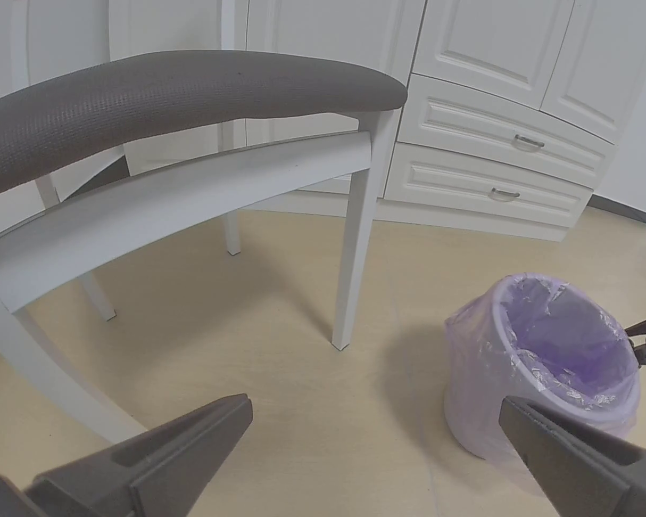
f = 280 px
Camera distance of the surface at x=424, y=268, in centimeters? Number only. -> 70.2
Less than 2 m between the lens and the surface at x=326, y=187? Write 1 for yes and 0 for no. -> 1
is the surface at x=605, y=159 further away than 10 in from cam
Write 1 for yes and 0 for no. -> 1
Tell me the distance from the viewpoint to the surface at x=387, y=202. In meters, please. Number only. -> 0.828
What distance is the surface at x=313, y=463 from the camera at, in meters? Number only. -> 0.346
